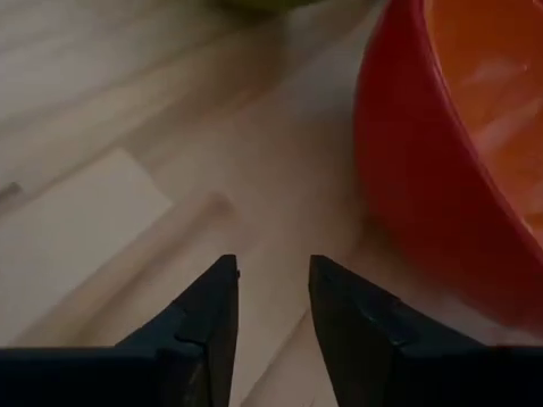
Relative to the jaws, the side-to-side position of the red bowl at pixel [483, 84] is 0.154m right.
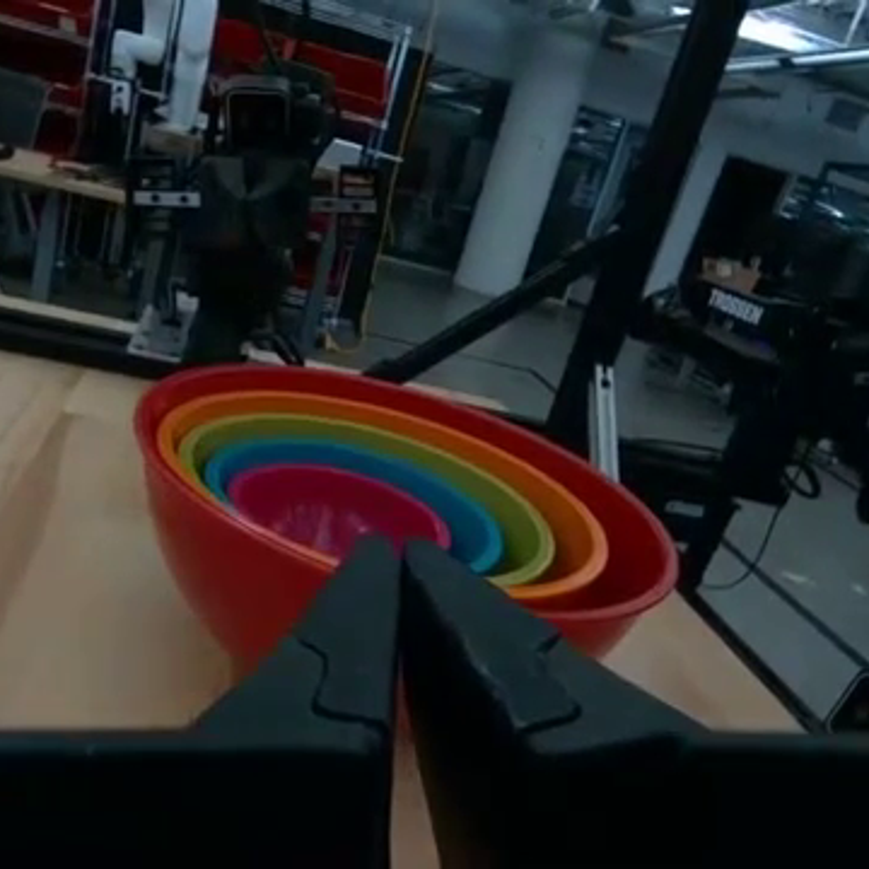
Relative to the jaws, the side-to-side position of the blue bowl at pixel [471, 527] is 0.058m right.
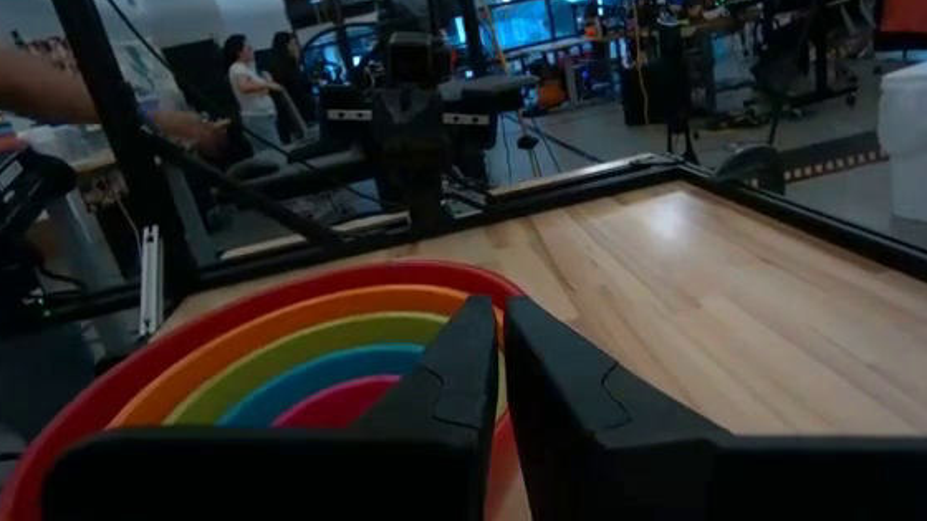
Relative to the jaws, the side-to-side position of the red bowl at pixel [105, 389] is 0.212m left.
